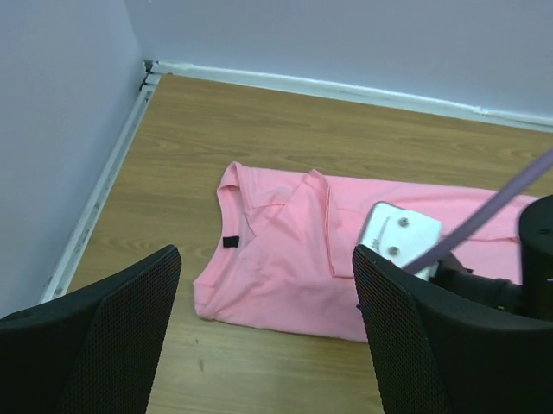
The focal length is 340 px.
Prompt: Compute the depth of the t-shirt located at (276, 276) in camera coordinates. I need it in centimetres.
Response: Looks like 41.4 centimetres.

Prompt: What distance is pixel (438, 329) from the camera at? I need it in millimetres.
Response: It's 73 millimetres away.

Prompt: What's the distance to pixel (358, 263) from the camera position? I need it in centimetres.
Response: Approximately 14.7 centimetres.

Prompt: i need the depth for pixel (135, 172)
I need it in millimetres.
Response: Somewhere near 476 millimetres.

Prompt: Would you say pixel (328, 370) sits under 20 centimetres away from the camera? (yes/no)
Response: no

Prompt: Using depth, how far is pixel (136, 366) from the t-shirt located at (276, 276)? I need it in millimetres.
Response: Around 312 millimetres, point to point.

